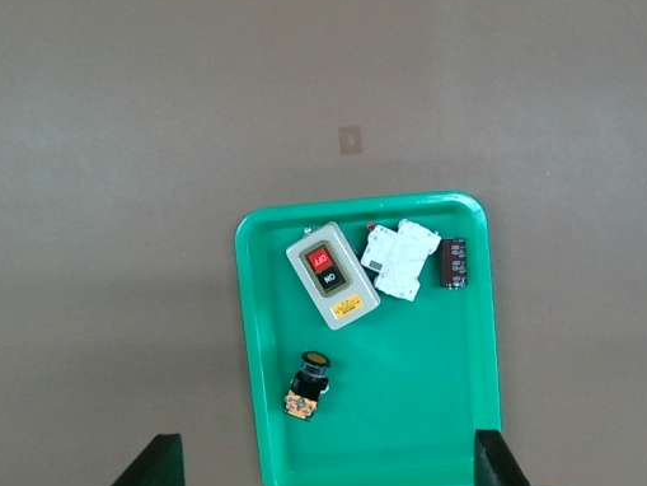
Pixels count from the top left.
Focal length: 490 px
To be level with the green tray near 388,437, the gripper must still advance 380 mm.
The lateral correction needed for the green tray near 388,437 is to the right.
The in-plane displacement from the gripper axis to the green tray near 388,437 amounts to 39 mm right and 178 mm down.
